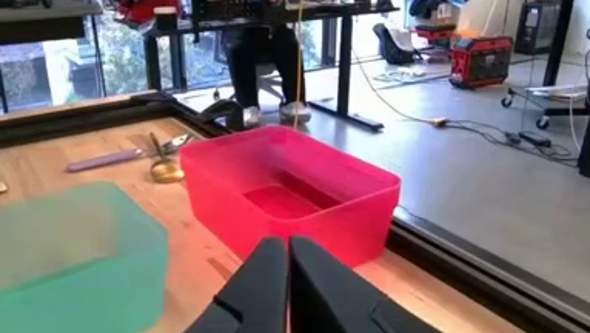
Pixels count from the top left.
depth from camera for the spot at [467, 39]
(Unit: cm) Its depth is about 452.5 cm.
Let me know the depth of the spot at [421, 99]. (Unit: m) Estimated at 4.222 m.
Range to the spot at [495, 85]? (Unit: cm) About 462.7 cm from the camera.
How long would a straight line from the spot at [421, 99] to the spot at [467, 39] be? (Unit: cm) About 77.9 cm, straight-line.
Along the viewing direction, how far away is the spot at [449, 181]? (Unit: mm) The camera is 2783 mm from the spot at [449, 181].
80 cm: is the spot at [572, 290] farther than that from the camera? Yes.
